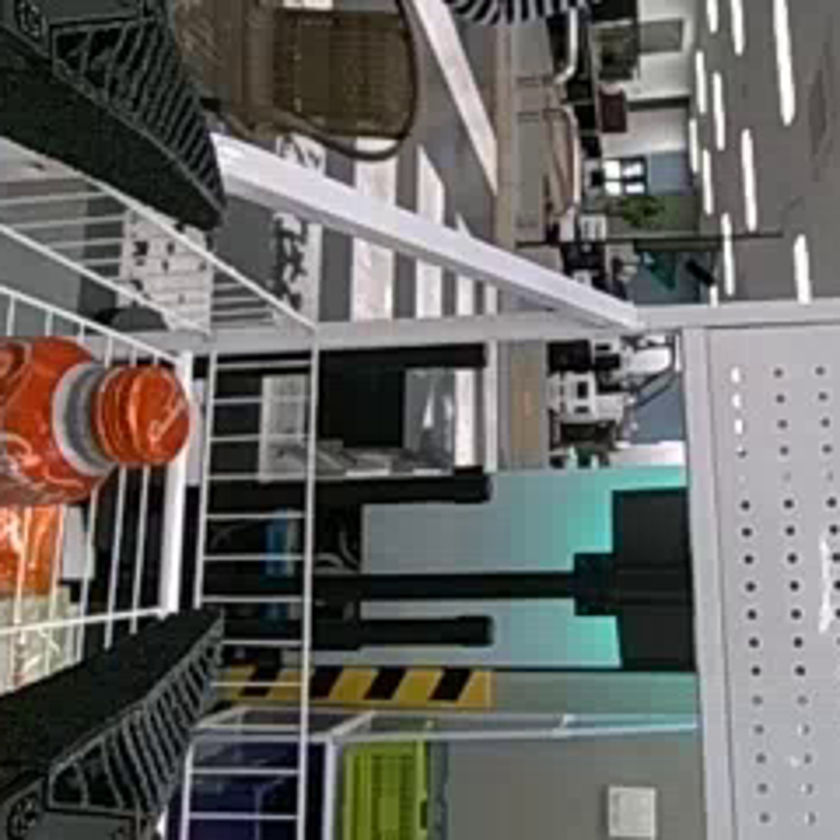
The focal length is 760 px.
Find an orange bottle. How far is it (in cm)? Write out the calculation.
Pixel: (22, 421)
Endpoints: (37, 342), (41, 503)
Apparent size = √((41 - 37)² + (503 - 342)²) = 161 px
Real size ≈ 5.9 cm
Depth = focal length · real size / apparent size = 760 · 5.9 / 161 = 27.9 cm
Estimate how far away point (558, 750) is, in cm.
196.7
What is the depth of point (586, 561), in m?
1.338
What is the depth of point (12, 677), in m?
0.502
